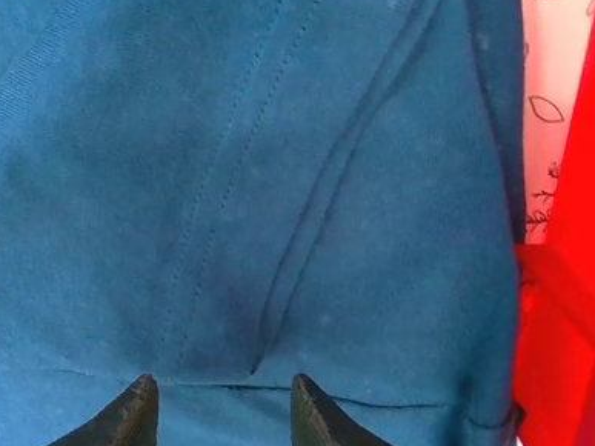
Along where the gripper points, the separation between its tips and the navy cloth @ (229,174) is 38 millimeters.
